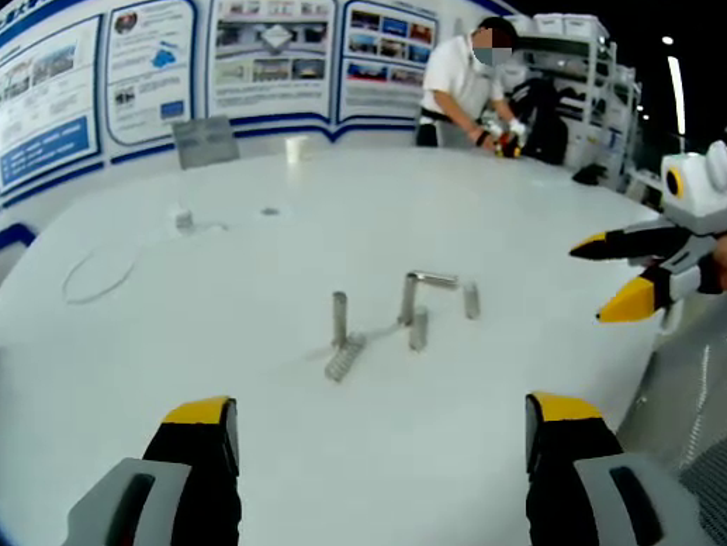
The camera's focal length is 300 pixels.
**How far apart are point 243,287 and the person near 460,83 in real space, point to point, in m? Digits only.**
1.524

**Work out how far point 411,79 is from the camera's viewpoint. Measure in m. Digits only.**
2.263

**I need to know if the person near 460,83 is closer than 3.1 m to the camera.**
Yes

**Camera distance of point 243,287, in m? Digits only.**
0.345

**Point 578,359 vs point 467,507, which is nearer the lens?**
point 467,507

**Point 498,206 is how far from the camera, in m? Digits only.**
0.659

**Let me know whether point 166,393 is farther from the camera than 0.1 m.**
Yes

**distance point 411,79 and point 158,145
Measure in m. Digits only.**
2.173

